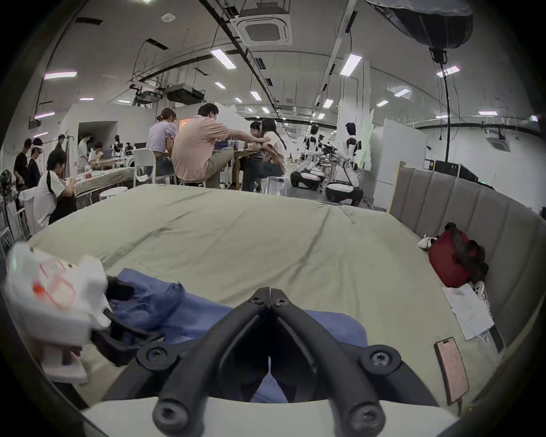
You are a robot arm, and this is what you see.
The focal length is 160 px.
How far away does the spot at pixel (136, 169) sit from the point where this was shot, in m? About 1.42 metres from the camera.
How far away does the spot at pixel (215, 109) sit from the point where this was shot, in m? About 1.39 metres from the camera.
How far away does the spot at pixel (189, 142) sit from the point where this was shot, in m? About 1.24 metres from the camera.
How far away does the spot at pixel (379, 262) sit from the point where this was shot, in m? About 0.42 metres from the camera.
